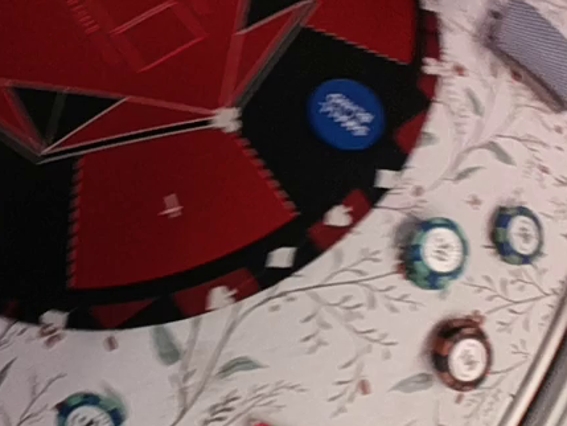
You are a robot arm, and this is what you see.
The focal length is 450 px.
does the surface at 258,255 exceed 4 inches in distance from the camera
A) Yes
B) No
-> A
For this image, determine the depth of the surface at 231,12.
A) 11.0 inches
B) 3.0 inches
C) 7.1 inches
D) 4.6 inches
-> A
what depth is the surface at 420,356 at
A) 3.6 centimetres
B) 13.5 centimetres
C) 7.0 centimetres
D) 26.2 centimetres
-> D
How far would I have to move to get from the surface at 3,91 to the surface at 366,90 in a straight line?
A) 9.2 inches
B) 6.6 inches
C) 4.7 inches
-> A
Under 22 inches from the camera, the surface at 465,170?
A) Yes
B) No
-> A
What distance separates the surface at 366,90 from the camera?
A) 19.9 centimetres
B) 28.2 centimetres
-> B
